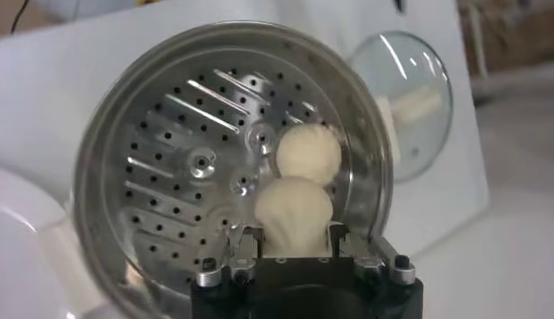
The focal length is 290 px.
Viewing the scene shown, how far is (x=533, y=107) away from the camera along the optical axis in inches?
48.12

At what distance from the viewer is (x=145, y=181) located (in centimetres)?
30.3

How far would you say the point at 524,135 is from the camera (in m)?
1.01

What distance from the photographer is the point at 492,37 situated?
169.4cm

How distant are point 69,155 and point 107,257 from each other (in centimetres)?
20.8

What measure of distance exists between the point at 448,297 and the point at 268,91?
19.68 inches

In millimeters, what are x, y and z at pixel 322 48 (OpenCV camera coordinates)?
(43, -103, 273)

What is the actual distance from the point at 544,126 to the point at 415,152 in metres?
0.80

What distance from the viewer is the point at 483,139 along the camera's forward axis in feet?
3.60

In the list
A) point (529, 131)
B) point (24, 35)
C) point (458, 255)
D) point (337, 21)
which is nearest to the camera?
point (24, 35)

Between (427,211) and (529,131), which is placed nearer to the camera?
(427,211)

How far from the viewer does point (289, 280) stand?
143 mm

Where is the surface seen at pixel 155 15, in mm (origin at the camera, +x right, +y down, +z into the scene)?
(-176, -208, 427)

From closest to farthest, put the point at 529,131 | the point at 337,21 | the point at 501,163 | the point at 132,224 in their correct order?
the point at 132,224 → the point at 337,21 → the point at 501,163 → the point at 529,131

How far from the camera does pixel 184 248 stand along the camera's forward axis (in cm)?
32.3

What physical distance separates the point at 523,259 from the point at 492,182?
330 mm

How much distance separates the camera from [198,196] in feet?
1.06

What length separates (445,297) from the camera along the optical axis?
0.53 metres

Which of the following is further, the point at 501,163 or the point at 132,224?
the point at 501,163

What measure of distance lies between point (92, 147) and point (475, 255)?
69.6 cm

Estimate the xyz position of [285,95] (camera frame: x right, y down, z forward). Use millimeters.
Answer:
(10, -74, 343)

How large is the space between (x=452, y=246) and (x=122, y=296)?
0.66 m
